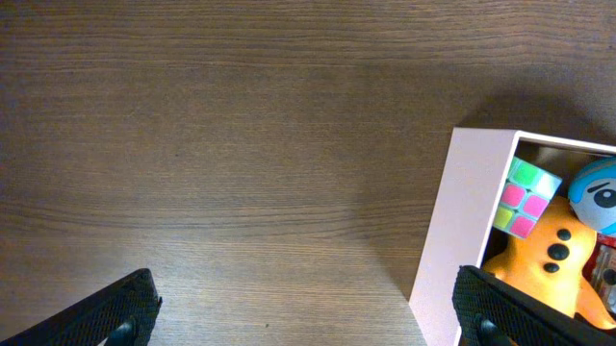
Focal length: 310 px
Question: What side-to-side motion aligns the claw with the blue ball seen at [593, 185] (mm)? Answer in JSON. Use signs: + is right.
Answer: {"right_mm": 210}

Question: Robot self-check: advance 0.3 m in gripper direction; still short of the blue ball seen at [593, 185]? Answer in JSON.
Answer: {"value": false}

